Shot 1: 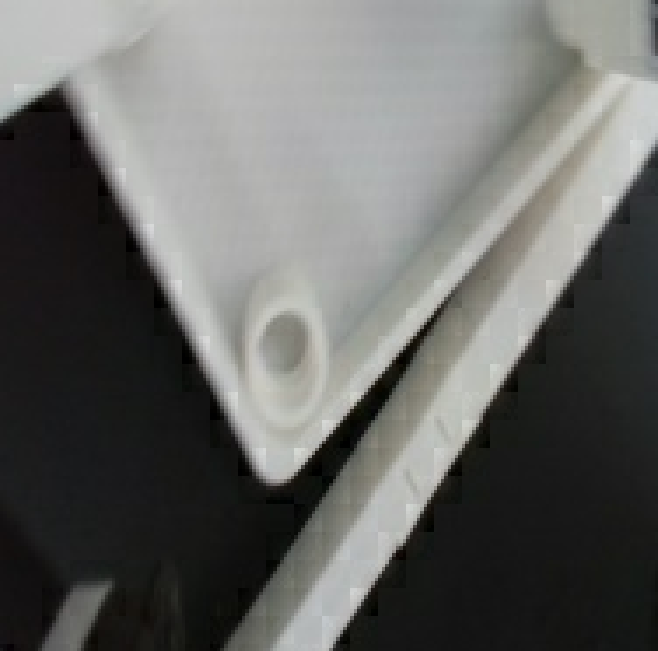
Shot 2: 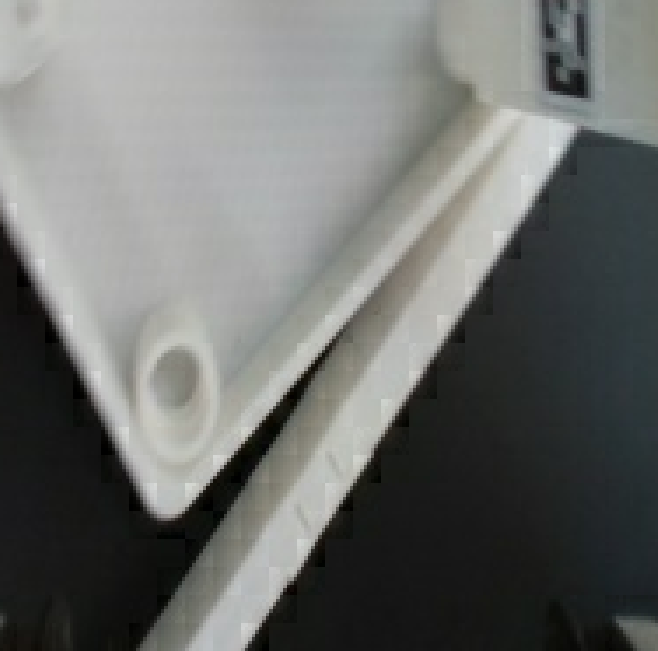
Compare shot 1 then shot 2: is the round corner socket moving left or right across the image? Left
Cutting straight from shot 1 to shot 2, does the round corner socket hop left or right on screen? Left
